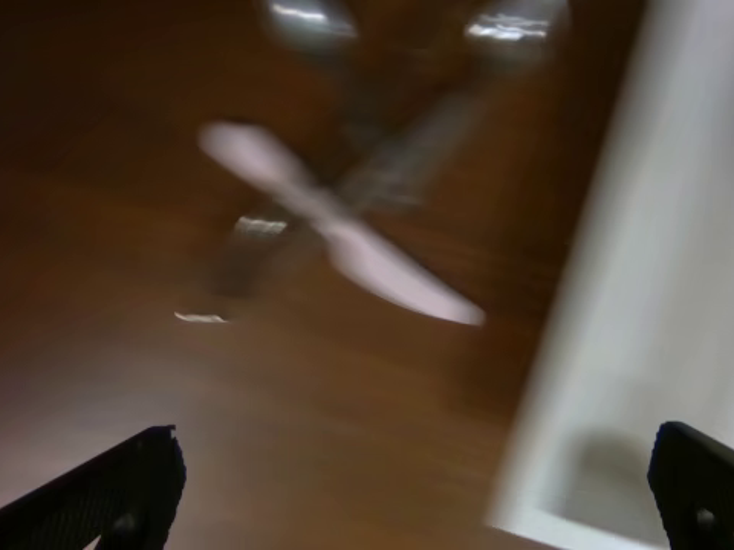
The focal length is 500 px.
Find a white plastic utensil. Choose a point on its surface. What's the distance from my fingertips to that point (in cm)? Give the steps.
Where the fingertips would meet: at (416, 451), depth ≈ 9.5 cm
White plastic utensil: at (246, 150), depth ≈ 29.2 cm
Forward = object depth - fingertip depth = 29.2 - 9.5 = 19.7 cm
Right of the fingertips ≈ -10.2 cm
Down from the fingertips ≈ -10.8 cm
Straight-line distance = sqrt(forward^2 + right^2 + down^2) = sqrt(19.7^2 + (-10.2)^2 + (-10.8)^2) = 24.7 cm
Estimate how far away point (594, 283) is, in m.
0.28
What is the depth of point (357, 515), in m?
0.30
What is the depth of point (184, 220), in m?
0.30
